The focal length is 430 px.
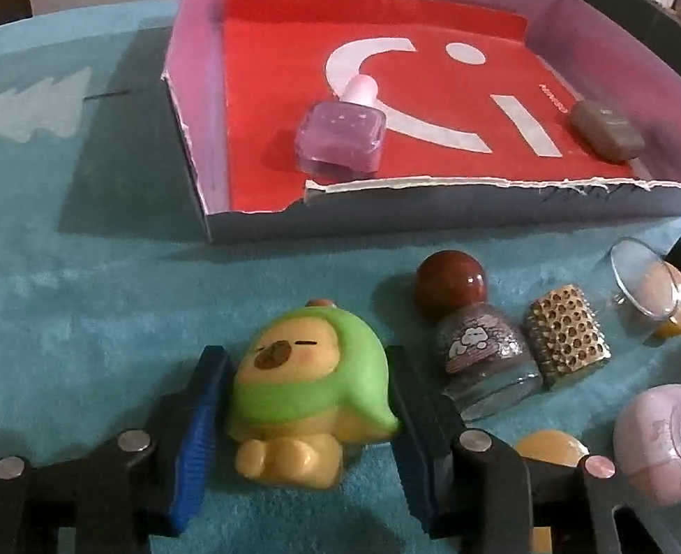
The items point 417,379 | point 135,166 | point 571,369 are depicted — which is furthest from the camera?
point 135,166

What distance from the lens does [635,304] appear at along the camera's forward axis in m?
0.128

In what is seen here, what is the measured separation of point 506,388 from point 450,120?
0.164 metres

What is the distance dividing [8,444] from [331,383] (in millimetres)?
102

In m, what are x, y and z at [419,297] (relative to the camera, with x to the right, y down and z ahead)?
(0.026, 0.007, 0.139)

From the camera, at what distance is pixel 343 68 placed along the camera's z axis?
24.2 cm

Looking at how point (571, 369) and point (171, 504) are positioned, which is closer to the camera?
point (171, 504)

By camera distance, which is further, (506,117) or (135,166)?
(506,117)

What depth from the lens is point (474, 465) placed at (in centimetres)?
7.4

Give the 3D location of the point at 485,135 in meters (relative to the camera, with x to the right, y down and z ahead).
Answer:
(0.083, -0.078, 0.223)

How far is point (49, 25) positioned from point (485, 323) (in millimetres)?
386

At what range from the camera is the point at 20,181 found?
154 mm

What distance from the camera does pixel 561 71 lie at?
316 mm

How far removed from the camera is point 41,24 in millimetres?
256

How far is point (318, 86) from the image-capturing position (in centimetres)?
22.5

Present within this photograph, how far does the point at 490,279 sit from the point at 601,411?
7.0cm

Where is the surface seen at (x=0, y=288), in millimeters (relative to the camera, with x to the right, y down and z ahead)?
(-126, 7, 124)

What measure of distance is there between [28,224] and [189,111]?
0.089 metres

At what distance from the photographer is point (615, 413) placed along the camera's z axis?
0.136 metres

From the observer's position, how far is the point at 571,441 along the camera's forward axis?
0.362 feet

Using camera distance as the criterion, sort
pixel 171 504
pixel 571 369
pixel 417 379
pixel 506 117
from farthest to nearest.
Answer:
pixel 506 117, pixel 571 369, pixel 417 379, pixel 171 504

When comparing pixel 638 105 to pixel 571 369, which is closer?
pixel 571 369

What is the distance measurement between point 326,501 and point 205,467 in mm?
40
